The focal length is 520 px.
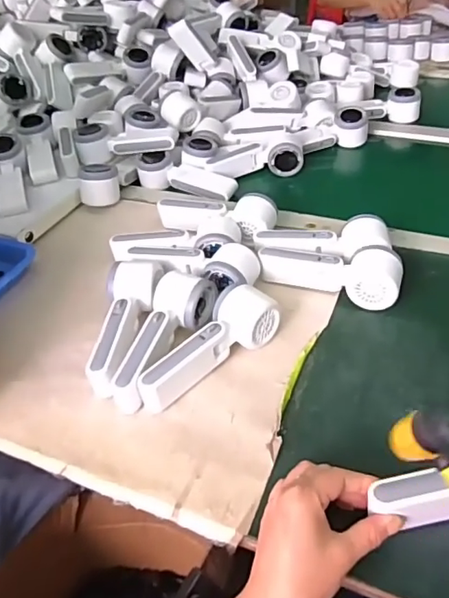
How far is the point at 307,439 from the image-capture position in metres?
0.495

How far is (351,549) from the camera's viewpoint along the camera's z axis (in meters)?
0.385

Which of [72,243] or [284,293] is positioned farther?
[72,243]

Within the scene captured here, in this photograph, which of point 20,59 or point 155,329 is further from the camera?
point 20,59

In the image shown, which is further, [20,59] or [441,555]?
[20,59]

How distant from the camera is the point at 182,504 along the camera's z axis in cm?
46.0

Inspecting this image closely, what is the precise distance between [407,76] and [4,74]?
2.667 ft

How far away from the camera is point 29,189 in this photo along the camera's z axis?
0.795 m

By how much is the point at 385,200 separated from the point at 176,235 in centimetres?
146.8

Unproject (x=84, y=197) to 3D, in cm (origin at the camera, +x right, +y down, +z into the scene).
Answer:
(-21.0, -16.0, 79.3)

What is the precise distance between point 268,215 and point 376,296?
184 mm

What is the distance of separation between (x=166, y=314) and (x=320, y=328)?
0.171m

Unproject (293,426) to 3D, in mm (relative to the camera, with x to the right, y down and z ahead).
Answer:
(66, 115, 505)

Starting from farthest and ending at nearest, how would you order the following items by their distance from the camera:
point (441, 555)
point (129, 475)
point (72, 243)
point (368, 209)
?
point (368, 209) → point (72, 243) → point (129, 475) → point (441, 555)

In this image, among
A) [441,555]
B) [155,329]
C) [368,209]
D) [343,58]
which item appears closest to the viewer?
[441,555]

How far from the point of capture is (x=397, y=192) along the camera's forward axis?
75.83 inches

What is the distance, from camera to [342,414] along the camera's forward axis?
20.19 inches

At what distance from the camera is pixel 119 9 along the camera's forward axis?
1011 mm

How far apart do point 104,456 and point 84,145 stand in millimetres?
524

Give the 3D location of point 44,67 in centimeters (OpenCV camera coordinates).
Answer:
(-33.9, -44.2, 96.3)

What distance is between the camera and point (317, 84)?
3.290ft

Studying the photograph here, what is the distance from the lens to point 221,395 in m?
0.535

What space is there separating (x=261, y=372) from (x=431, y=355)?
0.584ft
